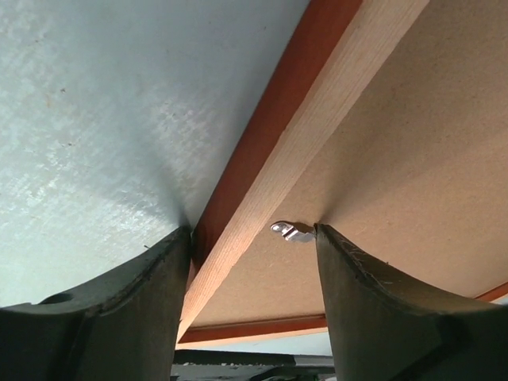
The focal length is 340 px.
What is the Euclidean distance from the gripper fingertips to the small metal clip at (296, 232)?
roughly 1.9 cm

